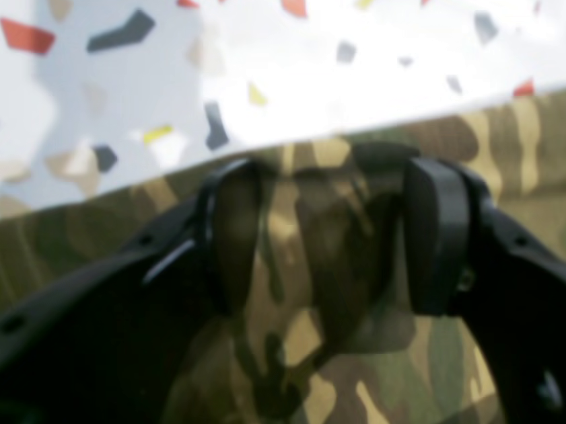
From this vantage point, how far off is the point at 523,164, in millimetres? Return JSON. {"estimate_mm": 136}
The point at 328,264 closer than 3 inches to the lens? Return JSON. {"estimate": false}
